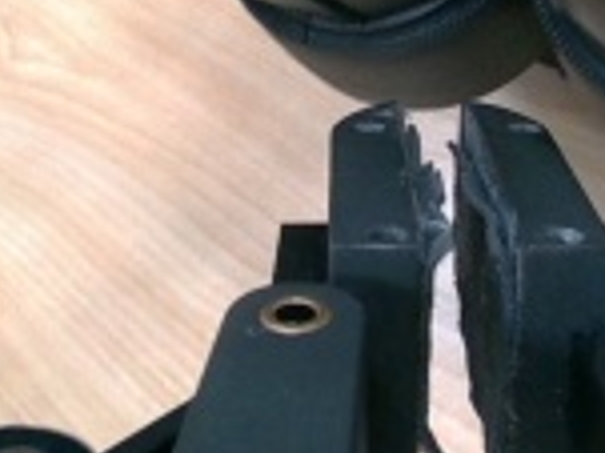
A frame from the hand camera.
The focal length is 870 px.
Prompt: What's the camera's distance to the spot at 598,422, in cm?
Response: 7.7 centimeters.

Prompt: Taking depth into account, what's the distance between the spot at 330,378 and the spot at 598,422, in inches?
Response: 1.1 inches.

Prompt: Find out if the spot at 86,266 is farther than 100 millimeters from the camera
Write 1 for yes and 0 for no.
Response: 1

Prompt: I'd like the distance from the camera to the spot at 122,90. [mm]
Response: 398 millimeters.

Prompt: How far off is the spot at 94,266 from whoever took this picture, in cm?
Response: 35.0 centimeters.

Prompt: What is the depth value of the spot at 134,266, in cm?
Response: 34.1 centimeters.

